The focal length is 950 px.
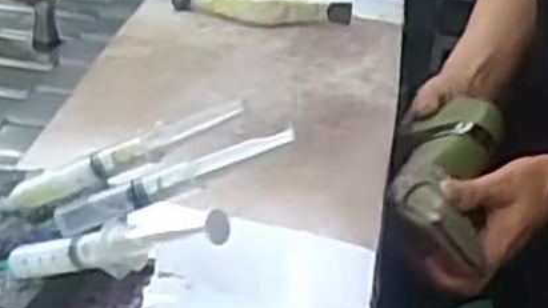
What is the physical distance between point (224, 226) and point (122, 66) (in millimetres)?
445

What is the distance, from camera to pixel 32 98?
2.827 ft

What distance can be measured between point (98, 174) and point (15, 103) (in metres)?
0.344

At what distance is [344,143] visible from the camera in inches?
28.34

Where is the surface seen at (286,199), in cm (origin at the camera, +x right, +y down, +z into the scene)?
(0.8, 3.0, 62.4)

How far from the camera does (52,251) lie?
467mm

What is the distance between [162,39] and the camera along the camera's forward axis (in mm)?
867

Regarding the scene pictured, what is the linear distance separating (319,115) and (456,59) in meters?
0.262

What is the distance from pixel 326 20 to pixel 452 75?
13.8 centimetres

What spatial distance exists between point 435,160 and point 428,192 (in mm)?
65

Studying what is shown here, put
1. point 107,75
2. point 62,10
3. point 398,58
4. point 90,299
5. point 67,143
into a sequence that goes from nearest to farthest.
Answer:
point 90,299
point 67,143
point 107,75
point 398,58
point 62,10

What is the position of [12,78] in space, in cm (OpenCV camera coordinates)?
(-24.5, -7.1, 90.8)

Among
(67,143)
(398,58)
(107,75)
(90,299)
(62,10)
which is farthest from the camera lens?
(62,10)

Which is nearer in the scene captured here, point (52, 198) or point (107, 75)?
point (52, 198)

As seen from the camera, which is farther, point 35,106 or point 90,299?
point 35,106

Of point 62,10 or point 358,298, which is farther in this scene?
point 62,10

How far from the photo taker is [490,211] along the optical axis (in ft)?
2.307

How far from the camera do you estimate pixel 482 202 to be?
702 mm

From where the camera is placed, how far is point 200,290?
53.3cm

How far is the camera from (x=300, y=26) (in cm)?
90.6

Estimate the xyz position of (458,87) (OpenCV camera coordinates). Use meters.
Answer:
(0.182, -0.066, 0.929)

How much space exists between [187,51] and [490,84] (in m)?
0.303

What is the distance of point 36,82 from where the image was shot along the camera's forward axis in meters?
0.890
